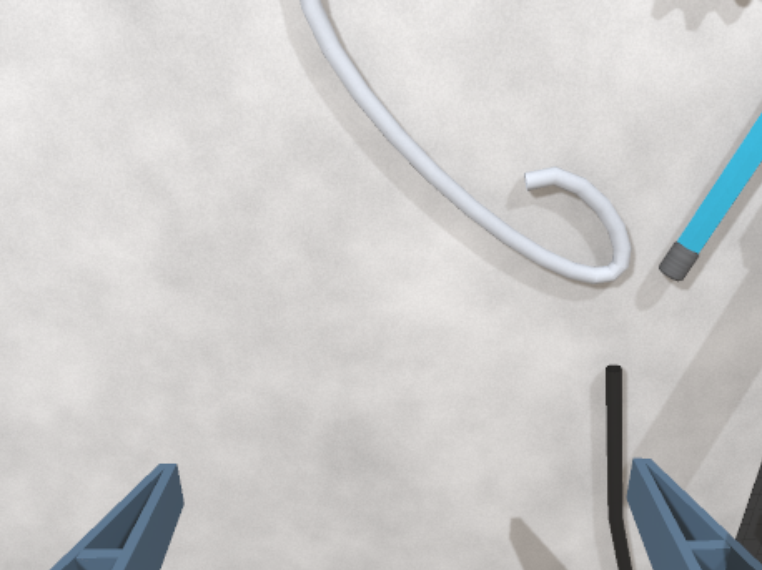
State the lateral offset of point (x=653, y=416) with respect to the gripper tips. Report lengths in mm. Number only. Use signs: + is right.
+98
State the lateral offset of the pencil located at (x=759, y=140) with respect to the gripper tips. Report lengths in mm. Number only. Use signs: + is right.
+114
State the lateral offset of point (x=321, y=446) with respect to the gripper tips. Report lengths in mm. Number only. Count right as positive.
-35
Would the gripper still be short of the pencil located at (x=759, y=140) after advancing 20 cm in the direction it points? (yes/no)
no
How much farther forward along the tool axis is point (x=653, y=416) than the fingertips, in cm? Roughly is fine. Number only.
13
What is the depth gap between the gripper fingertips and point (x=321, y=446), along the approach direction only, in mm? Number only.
127
